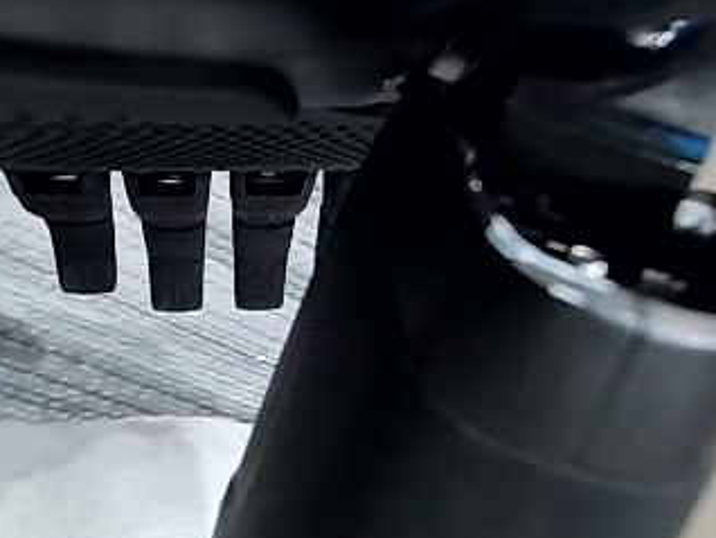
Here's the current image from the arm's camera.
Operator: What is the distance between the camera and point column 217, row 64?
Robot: 6.6 centimeters.
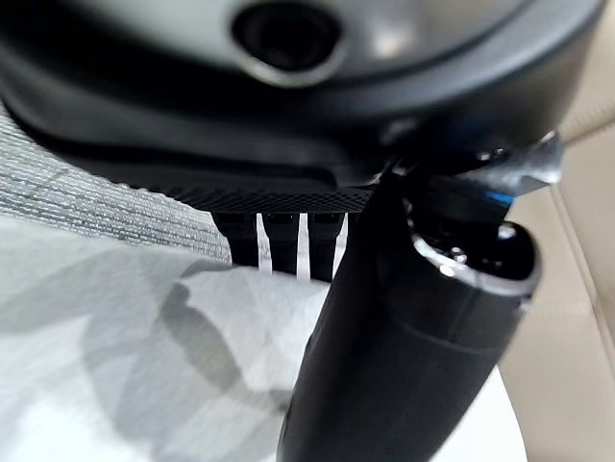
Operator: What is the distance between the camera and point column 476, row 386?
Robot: 7.2 centimeters.
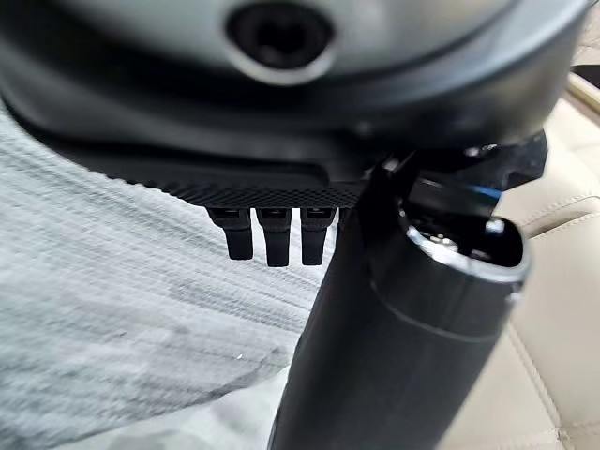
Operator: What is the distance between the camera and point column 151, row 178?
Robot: 6.9 centimeters.
